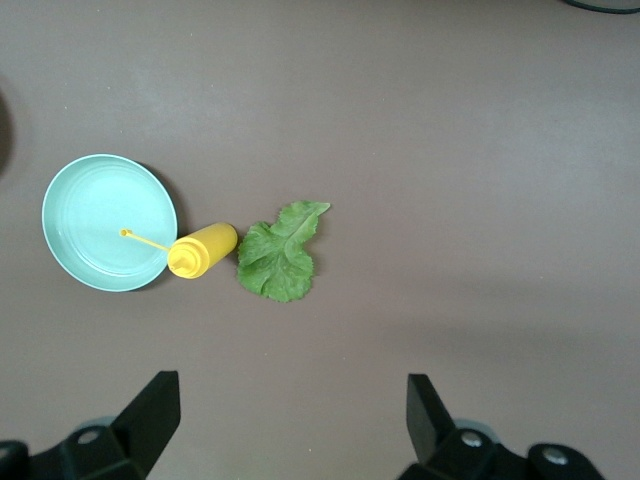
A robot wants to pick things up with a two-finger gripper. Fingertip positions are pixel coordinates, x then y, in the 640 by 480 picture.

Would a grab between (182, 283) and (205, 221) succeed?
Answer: Yes

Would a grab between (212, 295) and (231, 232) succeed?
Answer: No

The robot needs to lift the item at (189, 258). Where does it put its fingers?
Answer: [[180, 229], [210, 279]]

